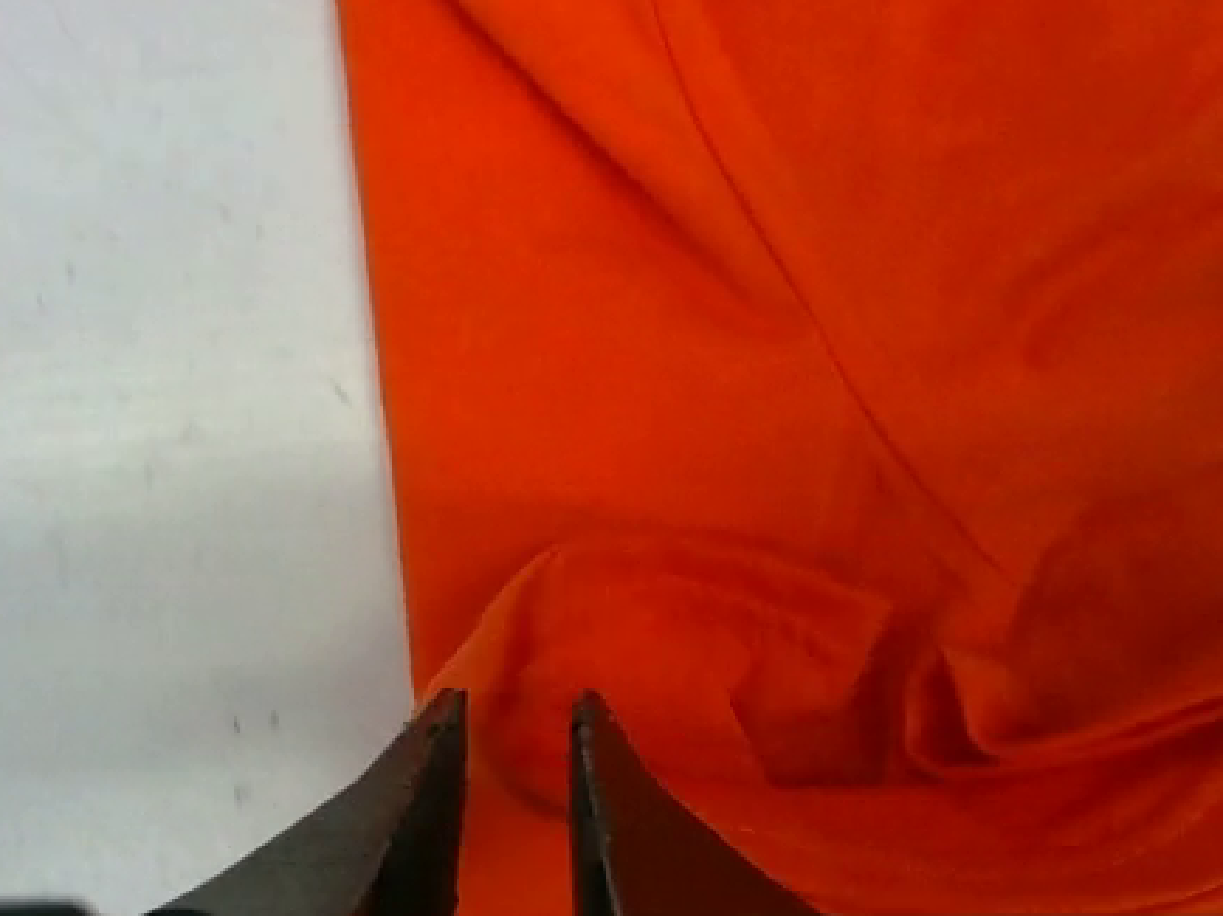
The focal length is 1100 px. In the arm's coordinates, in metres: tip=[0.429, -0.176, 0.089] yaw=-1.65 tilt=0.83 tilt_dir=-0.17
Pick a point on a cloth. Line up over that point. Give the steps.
Cloth: pixel (877, 277)
Where the gripper would land: (487, 706)
Error right in the picture ≈ 0.077 m
Error up in the picture ≈ 0.083 m
Picture right, in the arm's axes = (cos(yaw), sin(yaw)) = (cos(-1.65), sin(-1.65)) = (-0.079, -0.997)
Picture up, in the arm's axes = (-sin(yaw), cos(yaw)) = (0.997, -0.079)
Move = error right · picture right + error up · picture up = 0.077 · (-0.079, -0.997) + 0.083 · (0.997, -0.079) = (0.077, -0.083) m
Goal = tip + move = (0.429, -0.176) + (0.077, -0.083) = (0.506, -0.259) m
Distance to move = √(0.077² + (-0.083)²) = 0.113 m
Already lined up (within 0.02 m)? 0.113 ≥ 0.02, so no
